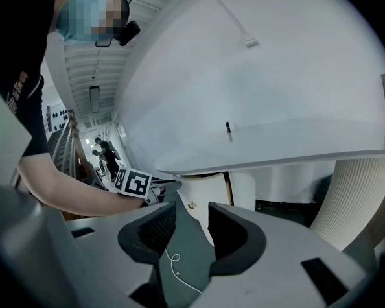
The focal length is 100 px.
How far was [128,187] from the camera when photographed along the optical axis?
0.201m

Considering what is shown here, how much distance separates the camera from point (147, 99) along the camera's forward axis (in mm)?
1210

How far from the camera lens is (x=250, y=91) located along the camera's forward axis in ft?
1.719

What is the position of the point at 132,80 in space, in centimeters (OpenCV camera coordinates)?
(-100.7, -126.4, 126.8)

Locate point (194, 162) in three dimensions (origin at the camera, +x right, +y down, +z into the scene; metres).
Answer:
(0.005, 0.027, 0.291)

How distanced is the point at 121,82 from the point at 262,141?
2.737 meters

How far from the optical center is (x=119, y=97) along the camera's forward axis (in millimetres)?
1905

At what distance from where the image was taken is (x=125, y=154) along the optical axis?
3.316 meters

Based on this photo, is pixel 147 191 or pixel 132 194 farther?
pixel 147 191

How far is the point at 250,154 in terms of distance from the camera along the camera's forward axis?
0.734ft

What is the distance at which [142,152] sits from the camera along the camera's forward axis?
2.027 metres

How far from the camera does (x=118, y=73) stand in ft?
4.877

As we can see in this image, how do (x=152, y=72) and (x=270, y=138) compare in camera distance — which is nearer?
(x=270, y=138)

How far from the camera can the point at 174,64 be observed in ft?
2.458

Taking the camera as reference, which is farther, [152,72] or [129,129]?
[129,129]

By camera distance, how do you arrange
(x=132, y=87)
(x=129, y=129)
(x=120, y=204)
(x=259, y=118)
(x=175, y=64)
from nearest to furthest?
(x=120, y=204)
(x=259, y=118)
(x=175, y=64)
(x=132, y=87)
(x=129, y=129)

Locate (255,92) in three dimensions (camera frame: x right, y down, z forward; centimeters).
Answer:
(41.1, -39.3, 50.9)

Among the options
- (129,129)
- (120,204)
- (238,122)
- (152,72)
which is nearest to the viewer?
(120,204)

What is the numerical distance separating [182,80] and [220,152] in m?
0.854

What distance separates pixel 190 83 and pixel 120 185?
905 mm

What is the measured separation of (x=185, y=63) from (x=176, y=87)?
0.242 m

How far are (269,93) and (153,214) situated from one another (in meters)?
0.771

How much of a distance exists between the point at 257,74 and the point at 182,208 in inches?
57.18
